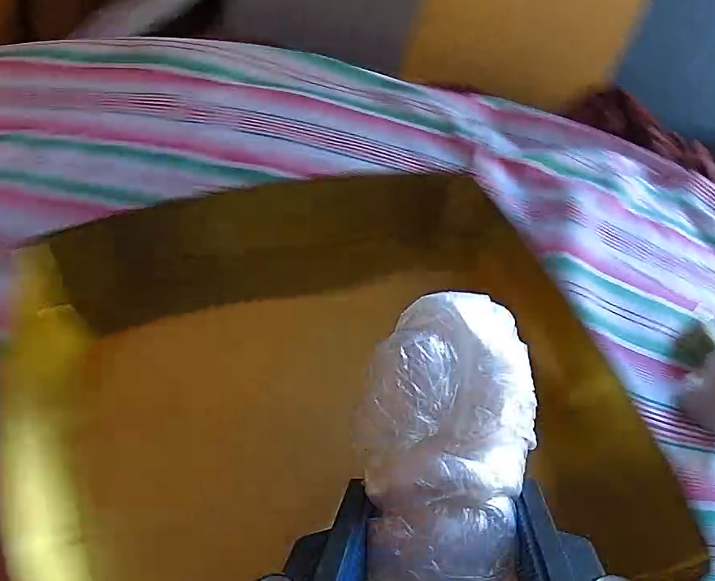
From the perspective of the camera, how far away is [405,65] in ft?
2.922

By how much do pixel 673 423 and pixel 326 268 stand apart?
9.92 inches

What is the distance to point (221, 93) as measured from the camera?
0.412 m

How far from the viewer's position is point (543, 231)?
37.1 cm

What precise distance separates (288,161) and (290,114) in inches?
2.56

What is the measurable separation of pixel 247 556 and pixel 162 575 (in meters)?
0.040

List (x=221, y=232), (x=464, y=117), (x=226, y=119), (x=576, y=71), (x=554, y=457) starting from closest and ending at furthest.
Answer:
(x=554, y=457)
(x=221, y=232)
(x=226, y=119)
(x=464, y=117)
(x=576, y=71)

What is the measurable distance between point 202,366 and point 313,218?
10.9cm

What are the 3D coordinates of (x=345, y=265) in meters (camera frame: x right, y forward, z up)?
(-0.007, 0.307, 0.015)

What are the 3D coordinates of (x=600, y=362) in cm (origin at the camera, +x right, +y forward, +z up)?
(12.1, 22.7, -3.4)

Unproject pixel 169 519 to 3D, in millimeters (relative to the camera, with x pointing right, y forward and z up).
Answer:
(-89, 197, -98)

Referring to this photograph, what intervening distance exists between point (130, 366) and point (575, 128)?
1.703ft

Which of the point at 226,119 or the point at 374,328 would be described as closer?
the point at 374,328

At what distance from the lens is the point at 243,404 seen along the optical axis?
0.240 metres

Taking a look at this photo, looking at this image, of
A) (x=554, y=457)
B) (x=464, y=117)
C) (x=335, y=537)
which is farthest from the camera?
(x=464, y=117)

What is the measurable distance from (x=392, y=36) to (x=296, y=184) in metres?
0.725

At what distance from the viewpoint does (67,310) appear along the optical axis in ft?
0.826

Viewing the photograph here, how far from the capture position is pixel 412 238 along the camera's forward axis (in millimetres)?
331

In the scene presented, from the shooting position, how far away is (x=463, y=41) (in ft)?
2.770

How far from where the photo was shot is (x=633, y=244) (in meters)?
0.395

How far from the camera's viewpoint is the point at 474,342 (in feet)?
0.376

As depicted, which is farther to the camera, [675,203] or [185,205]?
[675,203]

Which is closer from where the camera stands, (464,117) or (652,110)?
(464,117)
